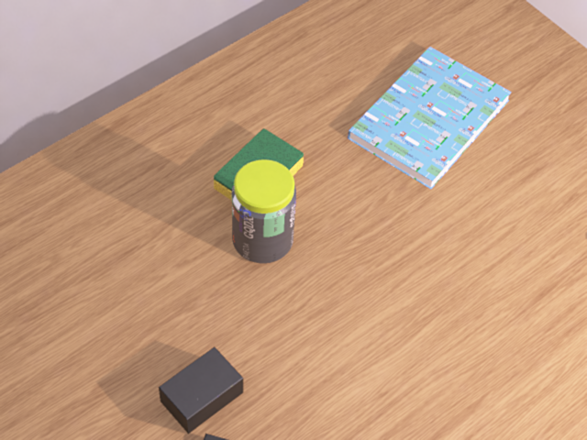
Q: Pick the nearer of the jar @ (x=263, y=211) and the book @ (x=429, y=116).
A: jar
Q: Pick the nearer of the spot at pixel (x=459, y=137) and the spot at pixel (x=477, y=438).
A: spot at pixel (x=477, y=438)
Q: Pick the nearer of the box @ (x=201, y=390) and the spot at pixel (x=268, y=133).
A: box @ (x=201, y=390)
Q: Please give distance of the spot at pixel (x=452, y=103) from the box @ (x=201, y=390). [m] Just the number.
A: 0.55
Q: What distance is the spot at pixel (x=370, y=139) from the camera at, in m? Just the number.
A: 1.51
